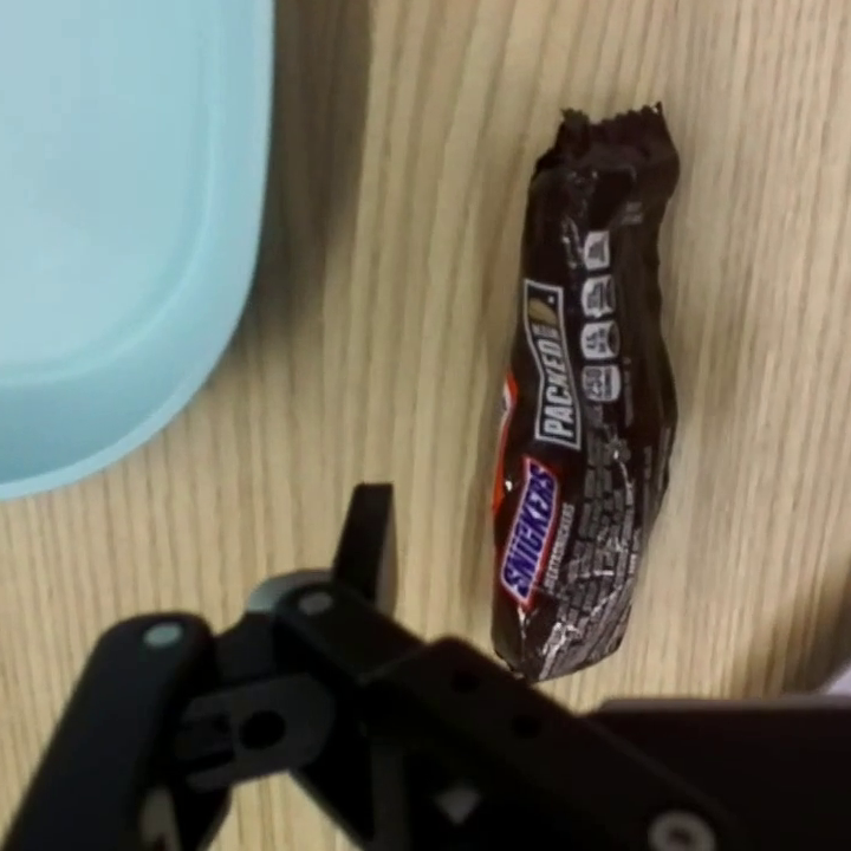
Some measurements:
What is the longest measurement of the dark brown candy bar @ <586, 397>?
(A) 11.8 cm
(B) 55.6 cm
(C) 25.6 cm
(A)
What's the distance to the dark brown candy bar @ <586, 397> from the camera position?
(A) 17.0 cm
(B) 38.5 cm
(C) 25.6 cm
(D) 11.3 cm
(A)
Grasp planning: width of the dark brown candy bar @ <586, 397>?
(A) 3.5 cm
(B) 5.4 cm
(A)
